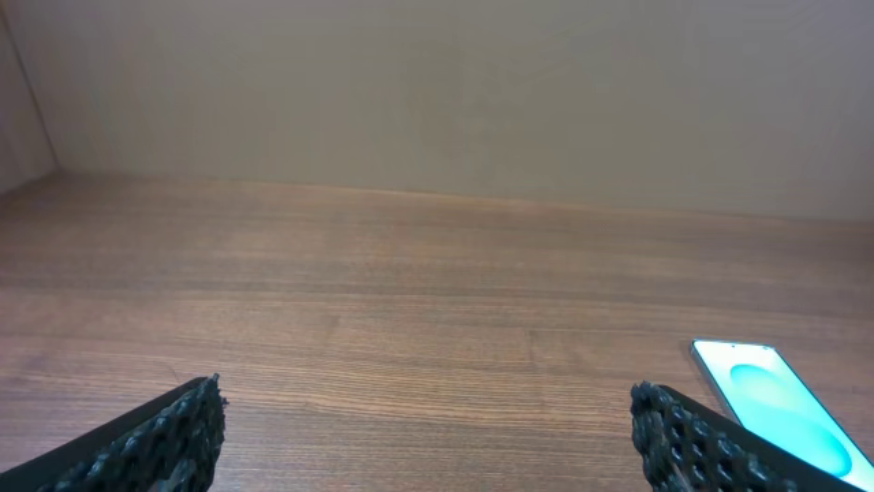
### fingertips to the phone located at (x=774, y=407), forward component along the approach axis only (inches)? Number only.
6.4

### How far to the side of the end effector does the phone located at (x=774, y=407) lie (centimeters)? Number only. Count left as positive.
-24.4

